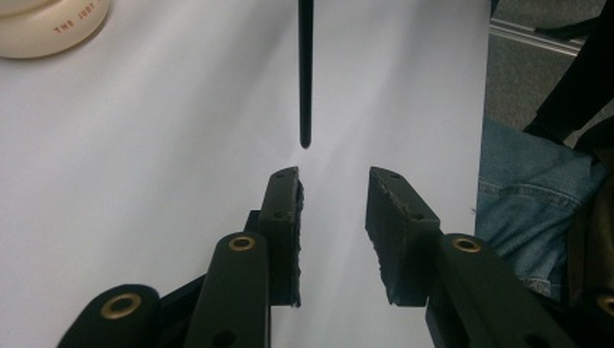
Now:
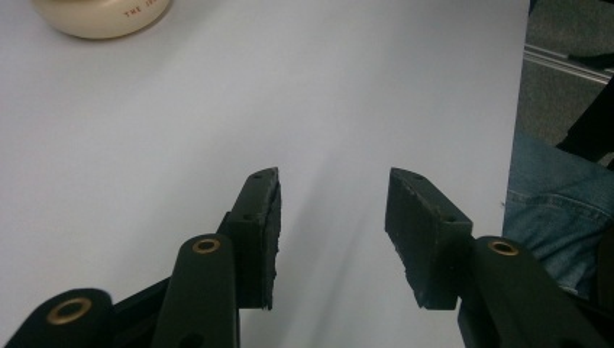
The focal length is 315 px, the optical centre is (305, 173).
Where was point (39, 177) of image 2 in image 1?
out of view
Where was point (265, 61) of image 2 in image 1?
[219, 72]
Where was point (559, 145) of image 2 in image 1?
[528, 129]
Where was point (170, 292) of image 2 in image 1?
on the gripper
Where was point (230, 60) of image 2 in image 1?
[181, 73]
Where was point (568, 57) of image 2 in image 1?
[535, 30]
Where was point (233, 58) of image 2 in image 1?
[184, 71]
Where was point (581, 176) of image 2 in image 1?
[550, 162]
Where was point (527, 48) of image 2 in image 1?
[496, 23]
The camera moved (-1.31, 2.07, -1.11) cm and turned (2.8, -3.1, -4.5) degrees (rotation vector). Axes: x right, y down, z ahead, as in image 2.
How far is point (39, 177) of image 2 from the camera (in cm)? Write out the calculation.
In image 1: out of view, so can't triangulate
Estimated depth ≈ 18.8 cm
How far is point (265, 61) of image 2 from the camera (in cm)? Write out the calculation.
In image 1: (219, 72)
Lens distortion: small
With the camera's turn undone = (219, 72) rotated by (-2.8, 3.1, 4.5) degrees = (245, 84)
Parallax in y = 84 − 61 = 23 px
Pixels from centre = 84 − 173 = -89 px
Depth = (focal length × move down − pixels from centre × move ahead) / parallax = (315 × 2.07 − (-89) × (-1.11)) / 23 = (652.05 − 98.79) / 23 = 553.26 / 23 = 24.1 cm
